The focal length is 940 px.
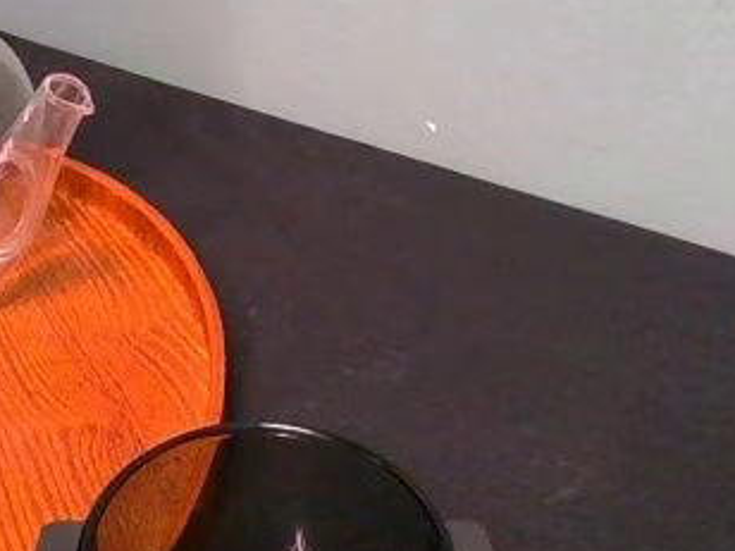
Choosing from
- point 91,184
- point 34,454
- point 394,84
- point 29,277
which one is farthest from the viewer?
point 394,84

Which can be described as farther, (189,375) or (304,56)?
(304,56)

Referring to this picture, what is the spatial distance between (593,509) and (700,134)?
0.566 ft

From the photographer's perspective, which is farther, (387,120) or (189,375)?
(387,120)

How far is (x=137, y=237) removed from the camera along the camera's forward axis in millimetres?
347

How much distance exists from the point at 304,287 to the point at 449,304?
51mm

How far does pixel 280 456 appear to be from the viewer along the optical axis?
19.5 cm

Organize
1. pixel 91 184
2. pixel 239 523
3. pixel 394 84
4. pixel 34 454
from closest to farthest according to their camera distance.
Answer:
pixel 239 523 < pixel 34 454 < pixel 91 184 < pixel 394 84

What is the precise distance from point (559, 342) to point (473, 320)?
0.028 meters

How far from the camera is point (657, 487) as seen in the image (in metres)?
0.267

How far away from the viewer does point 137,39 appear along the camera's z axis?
50.1 centimetres

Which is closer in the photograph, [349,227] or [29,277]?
[29,277]

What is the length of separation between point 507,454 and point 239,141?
219 mm

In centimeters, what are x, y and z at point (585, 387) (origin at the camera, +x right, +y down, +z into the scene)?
(6.6, 3.4, 30.1)

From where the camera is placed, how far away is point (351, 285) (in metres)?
0.340

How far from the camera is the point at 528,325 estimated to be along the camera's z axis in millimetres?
326

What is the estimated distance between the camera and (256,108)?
1.569 ft

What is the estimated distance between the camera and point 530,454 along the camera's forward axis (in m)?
0.274

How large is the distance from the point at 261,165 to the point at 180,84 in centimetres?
11.3

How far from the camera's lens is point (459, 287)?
34.3 cm

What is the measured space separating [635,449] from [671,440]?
13 millimetres

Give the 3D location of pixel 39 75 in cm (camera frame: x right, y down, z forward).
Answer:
(-18.0, -11.1, 49.8)

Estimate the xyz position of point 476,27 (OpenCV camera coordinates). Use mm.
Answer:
(44, -103, 397)
